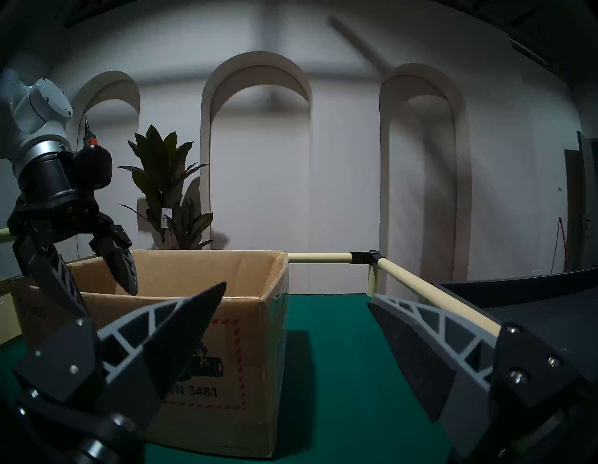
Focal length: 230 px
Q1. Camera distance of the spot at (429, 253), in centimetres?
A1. Close to 210.0 cm.

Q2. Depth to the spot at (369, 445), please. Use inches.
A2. It's roughly 7.9 in from the lens.

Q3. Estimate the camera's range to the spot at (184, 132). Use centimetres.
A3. Looks like 164.8 cm.

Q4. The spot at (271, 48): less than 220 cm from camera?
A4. yes

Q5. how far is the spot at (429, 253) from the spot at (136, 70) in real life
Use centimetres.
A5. Around 310.5 cm, point to point.

